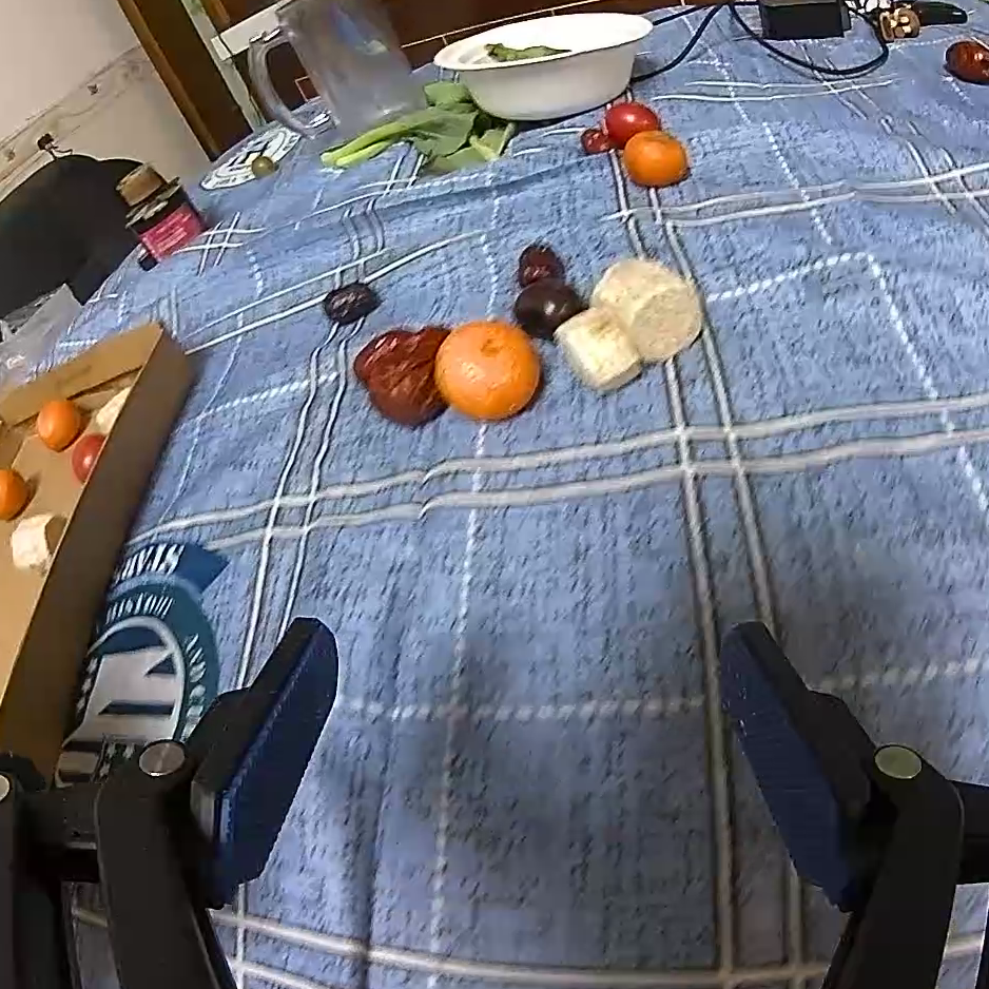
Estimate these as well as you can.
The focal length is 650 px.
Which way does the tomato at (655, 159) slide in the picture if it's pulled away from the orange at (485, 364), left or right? right
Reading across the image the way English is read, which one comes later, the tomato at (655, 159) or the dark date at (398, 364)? the tomato
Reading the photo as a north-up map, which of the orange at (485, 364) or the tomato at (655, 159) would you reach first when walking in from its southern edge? the orange
